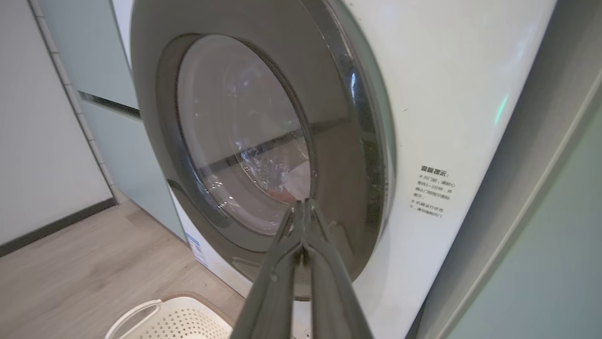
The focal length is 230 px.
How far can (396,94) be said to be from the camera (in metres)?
0.185

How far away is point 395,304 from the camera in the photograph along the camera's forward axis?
0.916 feet

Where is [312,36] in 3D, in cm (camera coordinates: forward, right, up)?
(16.1, 0.8, 9.4)

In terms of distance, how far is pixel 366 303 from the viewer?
310 millimetres

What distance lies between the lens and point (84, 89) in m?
0.706

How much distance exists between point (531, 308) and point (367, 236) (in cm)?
16.6

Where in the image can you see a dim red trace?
(279, 191)

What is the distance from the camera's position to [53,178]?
33.74 inches

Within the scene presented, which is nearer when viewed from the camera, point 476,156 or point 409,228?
point 476,156

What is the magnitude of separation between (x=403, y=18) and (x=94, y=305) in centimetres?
96.8

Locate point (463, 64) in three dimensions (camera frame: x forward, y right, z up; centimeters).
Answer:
(15.4, 11.1, 7.2)

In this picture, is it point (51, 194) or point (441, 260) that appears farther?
point (51, 194)

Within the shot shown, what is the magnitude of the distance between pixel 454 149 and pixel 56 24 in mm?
1037

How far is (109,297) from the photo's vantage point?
666mm

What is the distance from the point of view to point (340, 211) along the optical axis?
0.209 m

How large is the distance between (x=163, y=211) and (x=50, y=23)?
0.684 metres

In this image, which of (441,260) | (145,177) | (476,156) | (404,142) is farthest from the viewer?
(145,177)

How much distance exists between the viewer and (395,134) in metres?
0.198
